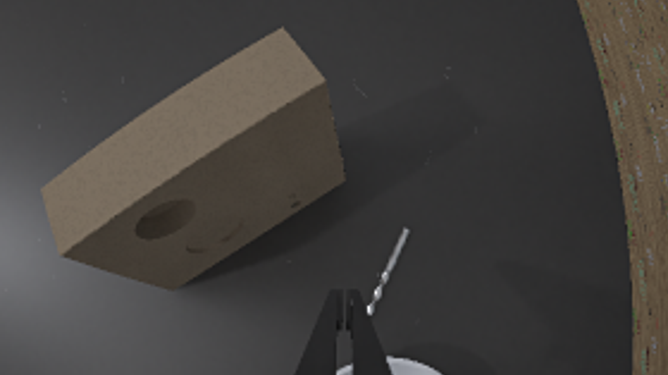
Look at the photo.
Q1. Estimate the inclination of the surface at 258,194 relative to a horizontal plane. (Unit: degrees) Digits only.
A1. 90

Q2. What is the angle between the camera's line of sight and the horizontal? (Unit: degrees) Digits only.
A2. 69

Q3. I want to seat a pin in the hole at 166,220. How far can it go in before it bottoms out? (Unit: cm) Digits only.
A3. 1.4

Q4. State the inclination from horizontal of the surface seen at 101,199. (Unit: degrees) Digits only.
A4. 0

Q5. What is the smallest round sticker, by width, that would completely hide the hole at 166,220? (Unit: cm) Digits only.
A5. 3.5

